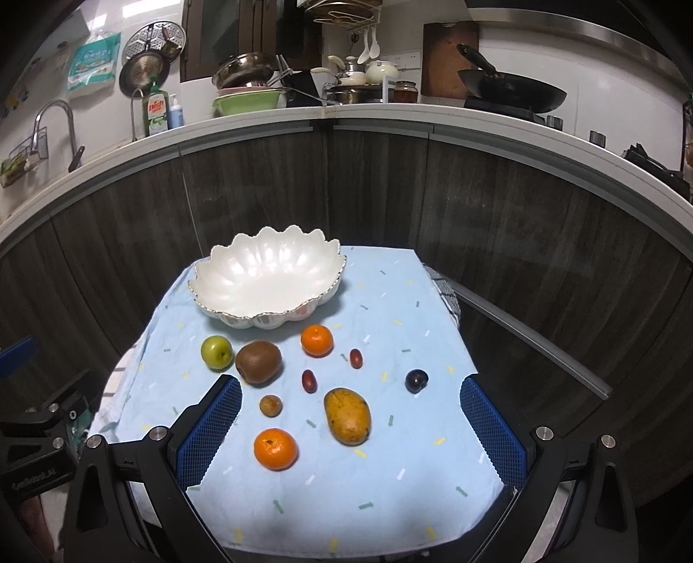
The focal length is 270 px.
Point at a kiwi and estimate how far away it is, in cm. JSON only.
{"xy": [258, 360], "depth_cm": 31.5}
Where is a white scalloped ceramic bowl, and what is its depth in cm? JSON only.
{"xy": [273, 278], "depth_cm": 51.7}
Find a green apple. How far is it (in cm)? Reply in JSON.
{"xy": [217, 352], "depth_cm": 33.0}
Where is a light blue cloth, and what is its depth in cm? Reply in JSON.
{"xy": [422, 480], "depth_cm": 22.9}
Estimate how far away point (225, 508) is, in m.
0.194
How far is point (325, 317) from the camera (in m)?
0.437
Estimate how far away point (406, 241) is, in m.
0.653
